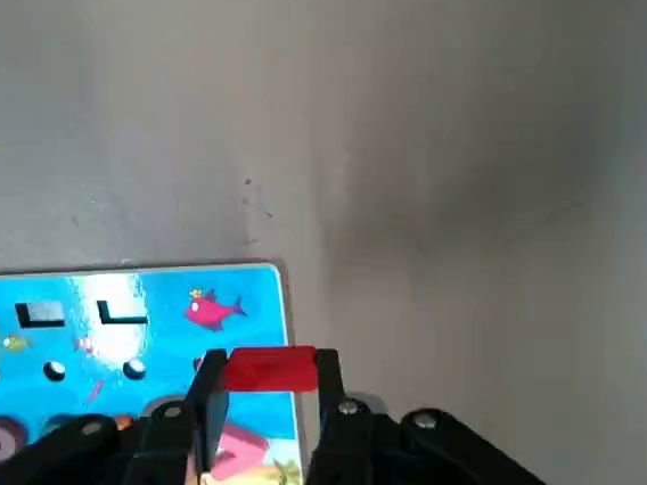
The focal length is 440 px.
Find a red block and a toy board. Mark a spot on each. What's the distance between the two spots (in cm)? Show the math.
Red block: at (280, 368), depth ~ 15.2 cm
Toy board: at (35, 351), depth ~ 23.1 cm
Gap across the image ~ 13.4 cm
Depth gap = 23.1 - 15.2 = 7.9 cm
Total distance = sqrt(gap across the image**2 + depth gap**2) = sqrt(13.4**2 + 7.9**2) = 15.6 cm
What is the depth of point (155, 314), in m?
0.220
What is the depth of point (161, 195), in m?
0.208
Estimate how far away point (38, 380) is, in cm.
23.5
